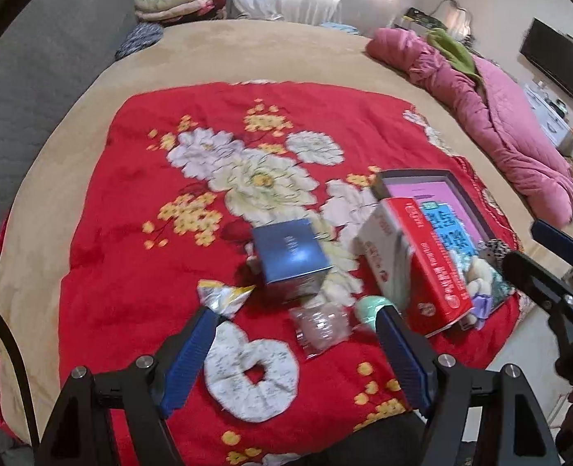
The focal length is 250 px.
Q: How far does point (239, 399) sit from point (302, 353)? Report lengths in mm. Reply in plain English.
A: Straight line: 91 millimetres.
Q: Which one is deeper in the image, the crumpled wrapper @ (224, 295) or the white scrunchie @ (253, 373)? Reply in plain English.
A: The crumpled wrapper.
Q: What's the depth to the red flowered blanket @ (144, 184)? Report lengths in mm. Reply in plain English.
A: 366 millimetres.
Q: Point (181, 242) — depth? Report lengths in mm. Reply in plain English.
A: Roughly 321 millimetres.
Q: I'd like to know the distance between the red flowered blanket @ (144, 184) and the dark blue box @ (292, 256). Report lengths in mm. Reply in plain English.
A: I get 281 millimetres.
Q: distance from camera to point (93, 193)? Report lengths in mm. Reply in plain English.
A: Somewhere near 323 millimetres.
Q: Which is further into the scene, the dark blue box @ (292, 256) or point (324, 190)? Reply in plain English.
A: Point (324, 190).
